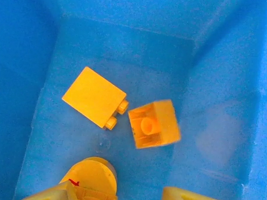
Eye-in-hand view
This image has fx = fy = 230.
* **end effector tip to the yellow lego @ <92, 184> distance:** 6.8cm
